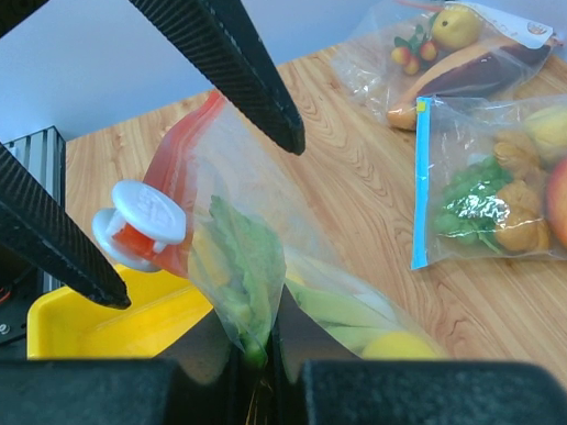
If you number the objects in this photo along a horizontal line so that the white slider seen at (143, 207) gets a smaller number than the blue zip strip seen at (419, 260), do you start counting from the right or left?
left
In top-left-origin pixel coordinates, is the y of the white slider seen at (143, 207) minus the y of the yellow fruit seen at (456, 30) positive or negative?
positive
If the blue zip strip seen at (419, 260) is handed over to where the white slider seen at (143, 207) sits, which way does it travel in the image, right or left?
left
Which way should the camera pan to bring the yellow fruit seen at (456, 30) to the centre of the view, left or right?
right
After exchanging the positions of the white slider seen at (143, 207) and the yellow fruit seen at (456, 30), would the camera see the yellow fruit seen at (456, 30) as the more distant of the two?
no
